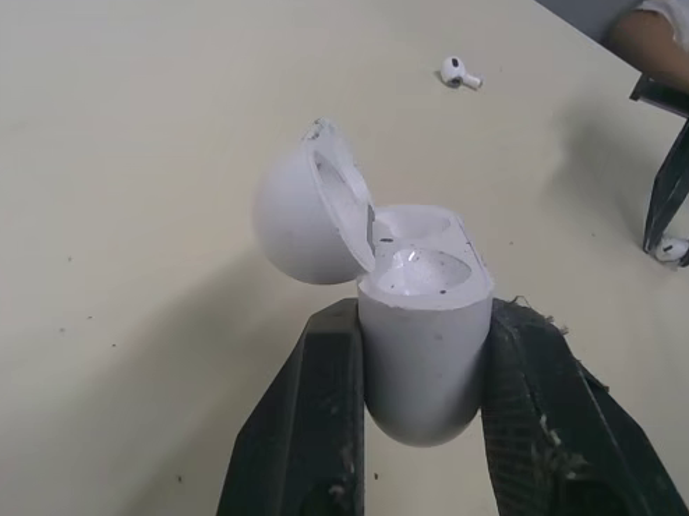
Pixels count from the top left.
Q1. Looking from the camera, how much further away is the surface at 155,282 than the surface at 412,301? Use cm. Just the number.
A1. 8.3

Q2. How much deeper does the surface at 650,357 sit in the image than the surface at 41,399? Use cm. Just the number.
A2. 9.5

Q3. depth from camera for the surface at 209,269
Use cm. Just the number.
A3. 16.8

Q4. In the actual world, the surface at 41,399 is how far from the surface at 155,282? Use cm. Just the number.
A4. 4.3

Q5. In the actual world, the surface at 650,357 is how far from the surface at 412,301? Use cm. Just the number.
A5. 19.2

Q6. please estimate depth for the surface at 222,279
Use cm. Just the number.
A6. 16.7

